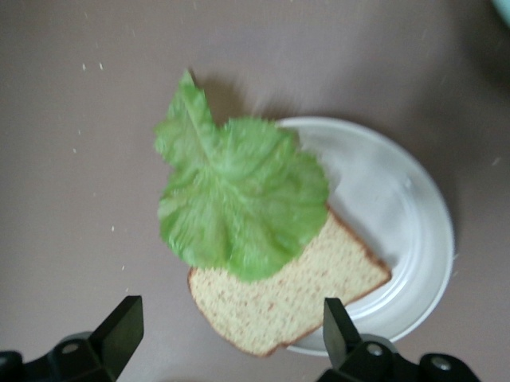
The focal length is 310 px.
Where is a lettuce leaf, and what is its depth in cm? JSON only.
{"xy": [241, 210], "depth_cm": 23.0}
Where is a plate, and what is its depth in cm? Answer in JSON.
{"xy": [386, 196], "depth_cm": 22.5}
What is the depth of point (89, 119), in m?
0.298
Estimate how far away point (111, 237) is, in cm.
33.8
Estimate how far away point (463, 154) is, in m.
0.209
